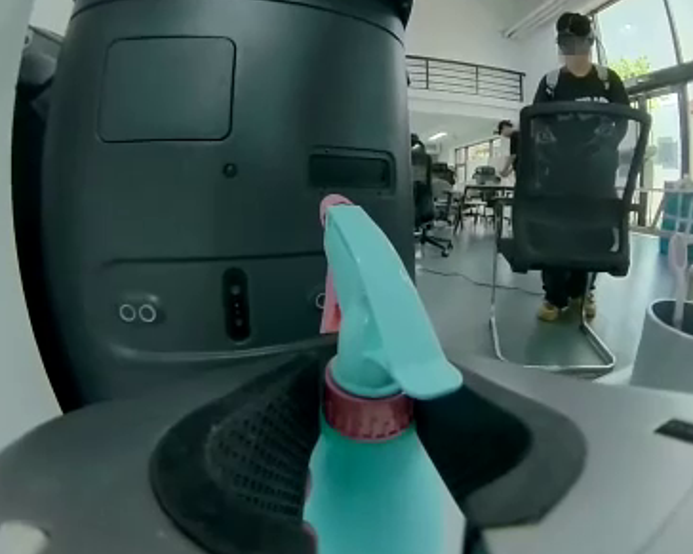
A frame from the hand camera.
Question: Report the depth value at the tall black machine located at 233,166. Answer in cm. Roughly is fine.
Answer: Its depth is about 29 centimeters.

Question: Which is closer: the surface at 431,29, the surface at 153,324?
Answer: I'd say the surface at 153,324.

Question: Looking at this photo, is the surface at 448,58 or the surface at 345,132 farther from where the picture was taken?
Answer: It's the surface at 448,58.

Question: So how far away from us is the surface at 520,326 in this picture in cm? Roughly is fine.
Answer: 138 centimeters, roughly.

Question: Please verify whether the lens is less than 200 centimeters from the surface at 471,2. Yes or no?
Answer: No

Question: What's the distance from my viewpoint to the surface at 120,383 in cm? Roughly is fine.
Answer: It's 32 centimeters away.

